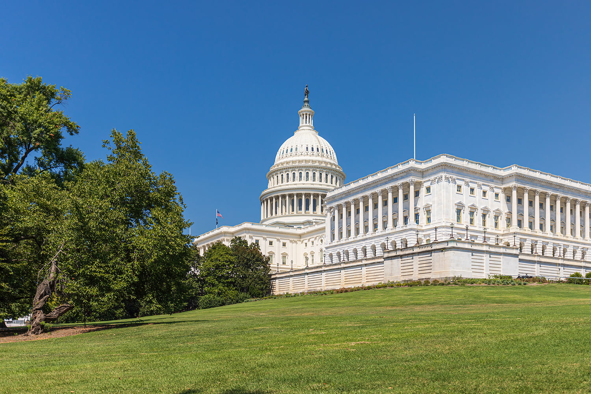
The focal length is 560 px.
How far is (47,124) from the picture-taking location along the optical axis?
4306 centimetres

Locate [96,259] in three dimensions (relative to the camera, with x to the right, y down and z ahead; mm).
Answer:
(-10830, 3413, 30688)

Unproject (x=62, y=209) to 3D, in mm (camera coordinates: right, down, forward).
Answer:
(-13500, 730, 32625)

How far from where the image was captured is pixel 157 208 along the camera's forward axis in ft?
118

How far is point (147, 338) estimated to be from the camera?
79.6 feet

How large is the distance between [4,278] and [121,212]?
8.47m

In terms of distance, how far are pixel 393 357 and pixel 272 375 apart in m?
3.39

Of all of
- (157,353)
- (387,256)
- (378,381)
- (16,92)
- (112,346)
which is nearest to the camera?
(378,381)

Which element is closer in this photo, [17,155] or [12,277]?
[12,277]

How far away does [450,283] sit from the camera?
59219 mm

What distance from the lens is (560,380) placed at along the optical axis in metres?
11.1

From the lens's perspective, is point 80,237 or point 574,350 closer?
point 574,350

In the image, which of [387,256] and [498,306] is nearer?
[498,306]

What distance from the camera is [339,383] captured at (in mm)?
12070

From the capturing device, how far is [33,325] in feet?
103

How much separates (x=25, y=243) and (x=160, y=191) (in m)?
8.95

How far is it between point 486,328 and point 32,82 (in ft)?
141

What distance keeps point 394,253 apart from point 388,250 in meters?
1.31

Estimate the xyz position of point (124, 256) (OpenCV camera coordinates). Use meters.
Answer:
(-9.81, 3.41, 32.28)

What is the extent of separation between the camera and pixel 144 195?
36219 millimetres

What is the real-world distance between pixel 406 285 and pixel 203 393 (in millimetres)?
54573

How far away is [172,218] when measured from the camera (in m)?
35.9

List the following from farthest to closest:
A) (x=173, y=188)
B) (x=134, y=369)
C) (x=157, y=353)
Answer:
(x=173, y=188) > (x=157, y=353) > (x=134, y=369)
